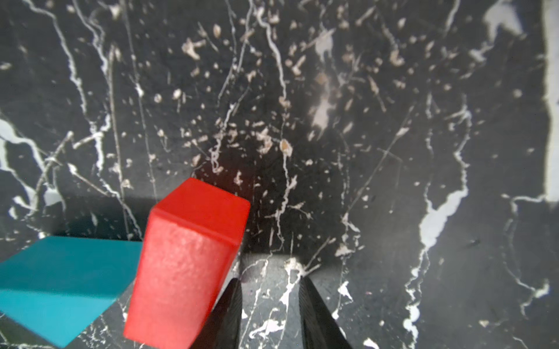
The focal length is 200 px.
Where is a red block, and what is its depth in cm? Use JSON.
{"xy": [196, 222], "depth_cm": 6.1}
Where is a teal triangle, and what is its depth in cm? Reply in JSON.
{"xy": [65, 279], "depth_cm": 7.2}
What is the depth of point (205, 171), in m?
0.085
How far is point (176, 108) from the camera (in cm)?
7.7
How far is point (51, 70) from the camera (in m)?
0.075
